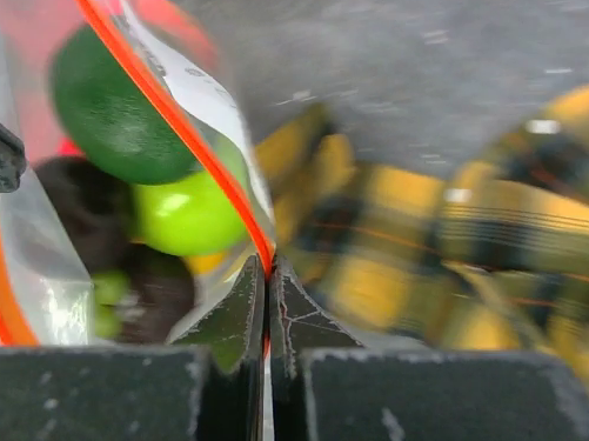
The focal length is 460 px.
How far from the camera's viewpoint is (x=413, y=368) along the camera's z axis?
0.033 meters

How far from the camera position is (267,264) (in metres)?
0.130

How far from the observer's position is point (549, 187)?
0.381 metres

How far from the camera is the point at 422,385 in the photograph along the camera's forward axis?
0.107ft

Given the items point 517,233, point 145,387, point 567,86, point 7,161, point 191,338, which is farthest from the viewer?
point 567,86

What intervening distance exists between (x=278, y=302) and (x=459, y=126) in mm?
350

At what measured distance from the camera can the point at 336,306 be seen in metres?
0.394

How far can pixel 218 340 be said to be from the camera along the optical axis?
0.081 m

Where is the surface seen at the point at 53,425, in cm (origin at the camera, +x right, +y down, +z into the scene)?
(-1.6, 1.4, 3.0)

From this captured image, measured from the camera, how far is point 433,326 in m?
0.356

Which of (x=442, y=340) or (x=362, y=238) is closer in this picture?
(x=442, y=340)

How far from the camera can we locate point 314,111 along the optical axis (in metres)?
0.382

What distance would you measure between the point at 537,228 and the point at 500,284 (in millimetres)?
49

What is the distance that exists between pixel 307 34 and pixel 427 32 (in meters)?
0.108

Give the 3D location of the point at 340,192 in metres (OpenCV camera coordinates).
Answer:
(0.032, -0.020, 0.329)

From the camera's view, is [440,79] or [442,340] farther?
[440,79]

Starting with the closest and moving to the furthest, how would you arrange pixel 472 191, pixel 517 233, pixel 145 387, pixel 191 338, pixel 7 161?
pixel 145 387 < pixel 191 338 < pixel 7 161 < pixel 517 233 < pixel 472 191

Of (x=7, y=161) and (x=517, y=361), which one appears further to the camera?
(x=7, y=161)

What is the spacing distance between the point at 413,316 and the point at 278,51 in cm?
25.9

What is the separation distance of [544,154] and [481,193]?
2.90 inches

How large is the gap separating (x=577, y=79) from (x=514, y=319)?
0.720ft

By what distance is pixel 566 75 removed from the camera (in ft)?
1.324

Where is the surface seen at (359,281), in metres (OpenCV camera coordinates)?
(0.054, 0.052, 0.393)
